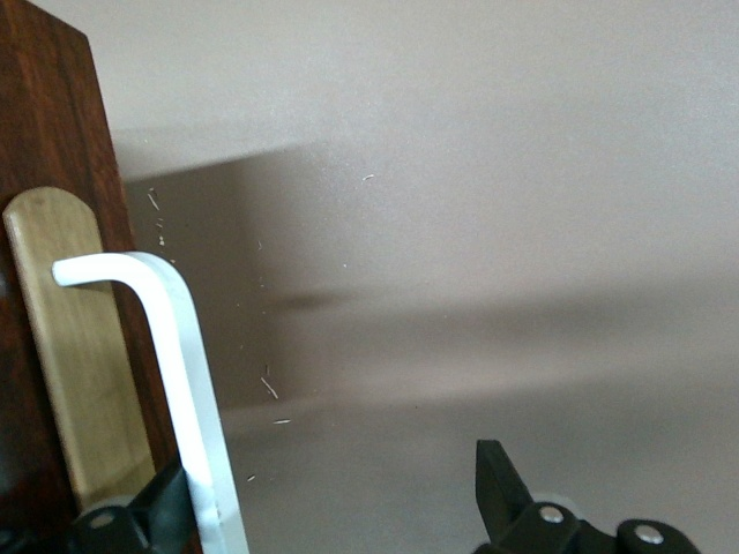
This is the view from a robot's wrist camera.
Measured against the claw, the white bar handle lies left.
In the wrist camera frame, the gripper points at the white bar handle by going up.
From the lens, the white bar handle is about 12.0 centimetres away.
